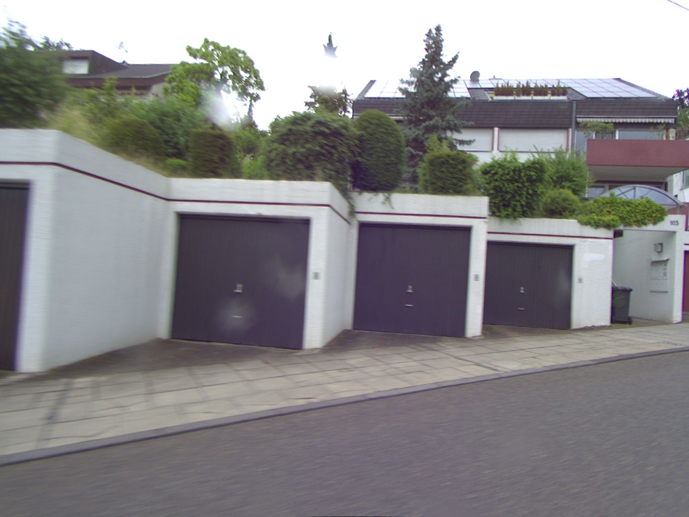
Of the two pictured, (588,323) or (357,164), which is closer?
(357,164)

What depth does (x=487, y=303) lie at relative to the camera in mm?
11218

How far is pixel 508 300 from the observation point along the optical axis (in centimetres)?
1112

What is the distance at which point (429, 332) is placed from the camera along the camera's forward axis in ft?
29.2

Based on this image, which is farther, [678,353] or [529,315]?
[529,315]

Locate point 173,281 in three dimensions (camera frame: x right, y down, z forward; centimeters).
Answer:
(-300, 40, 755)

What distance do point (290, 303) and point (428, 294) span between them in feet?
10.6

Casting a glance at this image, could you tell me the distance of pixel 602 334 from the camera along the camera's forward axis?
8.72 m

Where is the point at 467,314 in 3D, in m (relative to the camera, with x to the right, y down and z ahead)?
(2.55, 1.12, 8.71)

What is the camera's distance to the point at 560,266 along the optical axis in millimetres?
11014

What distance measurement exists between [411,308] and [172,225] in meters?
4.97

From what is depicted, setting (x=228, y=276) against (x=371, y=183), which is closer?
(x=228, y=276)

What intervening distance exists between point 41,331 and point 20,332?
218 millimetres

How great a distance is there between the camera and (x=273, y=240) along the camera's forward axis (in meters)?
7.37

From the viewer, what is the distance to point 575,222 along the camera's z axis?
10812 millimetres

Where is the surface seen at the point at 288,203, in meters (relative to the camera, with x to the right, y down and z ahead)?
(-0.93, -0.88, 7.14)

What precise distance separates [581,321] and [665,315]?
3.20 metres

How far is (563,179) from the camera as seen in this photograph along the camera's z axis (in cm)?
1244

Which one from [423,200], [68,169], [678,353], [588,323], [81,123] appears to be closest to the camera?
[68,169]

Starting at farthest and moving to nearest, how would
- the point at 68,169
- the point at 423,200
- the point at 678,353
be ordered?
the point at 423,200
the point at 678,353
the point at 68,169

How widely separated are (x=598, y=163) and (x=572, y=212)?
9665 millimetres

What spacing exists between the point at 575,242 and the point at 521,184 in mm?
1988

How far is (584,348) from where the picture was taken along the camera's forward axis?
7105mm
